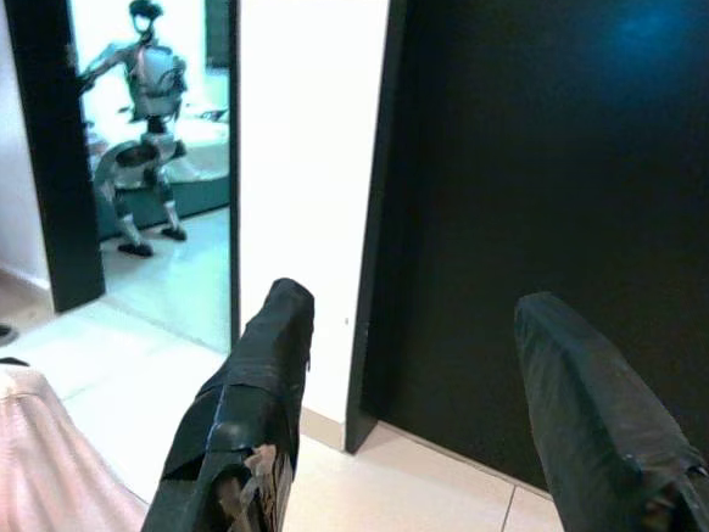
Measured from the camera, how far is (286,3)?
91.7 centimetres

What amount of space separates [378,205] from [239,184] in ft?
1.126

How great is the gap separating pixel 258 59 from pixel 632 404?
1.039m

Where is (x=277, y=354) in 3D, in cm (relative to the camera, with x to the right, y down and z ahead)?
(-1.2, 1.4, 7.6)

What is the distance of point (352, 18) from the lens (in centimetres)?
86.7

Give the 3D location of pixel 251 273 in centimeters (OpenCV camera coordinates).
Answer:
(-24.2, 1.7, 117.7)

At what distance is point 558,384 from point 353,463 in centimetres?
120.7

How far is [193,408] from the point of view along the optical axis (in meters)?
0.072

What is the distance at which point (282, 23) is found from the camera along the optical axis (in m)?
0.934

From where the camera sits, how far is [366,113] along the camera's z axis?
911 mm

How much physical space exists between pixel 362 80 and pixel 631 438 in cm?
90.6

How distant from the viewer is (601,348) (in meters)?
0.075

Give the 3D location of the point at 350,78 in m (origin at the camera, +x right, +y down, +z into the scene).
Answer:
(-0.007, -0.347, 0.904)

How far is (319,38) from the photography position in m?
0.908

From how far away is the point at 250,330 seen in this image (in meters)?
0.085

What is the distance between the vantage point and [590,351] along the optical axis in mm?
75
